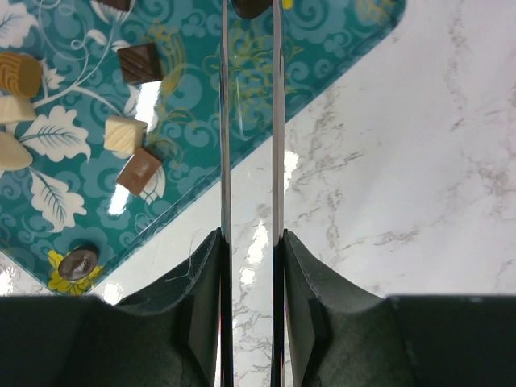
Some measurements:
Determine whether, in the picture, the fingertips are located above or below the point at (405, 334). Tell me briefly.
In the picture, the fingertips are above the point at (405, 334).
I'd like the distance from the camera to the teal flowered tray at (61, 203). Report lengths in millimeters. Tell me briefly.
Looks like 271 mm.
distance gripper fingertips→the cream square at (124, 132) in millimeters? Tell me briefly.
148 mm from the fingertips.
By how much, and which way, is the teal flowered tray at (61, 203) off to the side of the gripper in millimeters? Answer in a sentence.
I'd say 167 mm to the left.
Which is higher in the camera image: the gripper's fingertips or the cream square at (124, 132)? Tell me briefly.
The cream square at (124, 132) is higher in the camera image.
